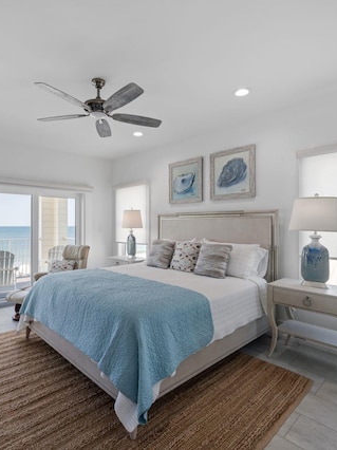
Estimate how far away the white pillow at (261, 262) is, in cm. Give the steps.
Edges: (263, 248), (261, 277)
True span ≈ 33.5 cm
Span in pixels = √((263 - 261)² + (277 - 248)²) = 29 px
Focal length ≈ 280 px
Distance from the camera = focal length · true span / span in pixels = 280 · 33.5 / 29 = 323.4 cm
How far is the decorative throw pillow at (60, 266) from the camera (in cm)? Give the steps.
Edges: (49, 267), (75, 263)
True span ≈ 39.2 cm
Span in pixels = √((75 - 49)² + (267 - 263)²) = 26 px
Distance from the camera = focal length · true span / span in pixels = 280 · 39.2 / 26 = 422.2 cm
